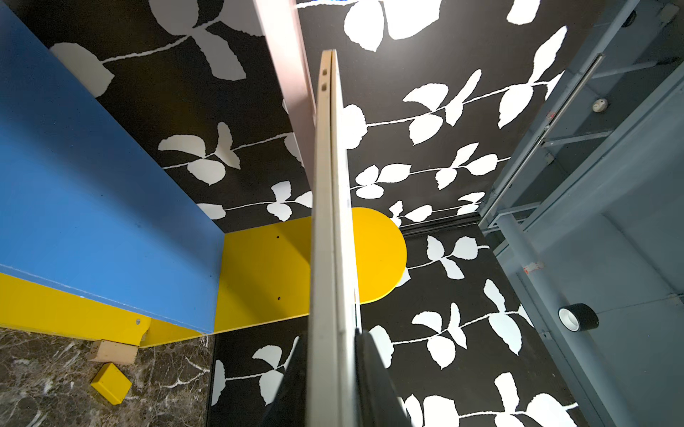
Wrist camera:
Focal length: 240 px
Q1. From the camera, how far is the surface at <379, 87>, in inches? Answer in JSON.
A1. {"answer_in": 17.8}

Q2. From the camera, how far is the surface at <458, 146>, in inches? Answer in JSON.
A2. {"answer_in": 24.0}

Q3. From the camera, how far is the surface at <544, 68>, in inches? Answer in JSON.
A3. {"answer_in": 18.9}

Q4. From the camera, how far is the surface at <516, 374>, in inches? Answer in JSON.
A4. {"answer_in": 25.8}

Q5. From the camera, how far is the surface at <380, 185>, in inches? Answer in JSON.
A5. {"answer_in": 27.1}

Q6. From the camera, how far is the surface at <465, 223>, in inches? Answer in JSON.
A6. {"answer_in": 35.7}

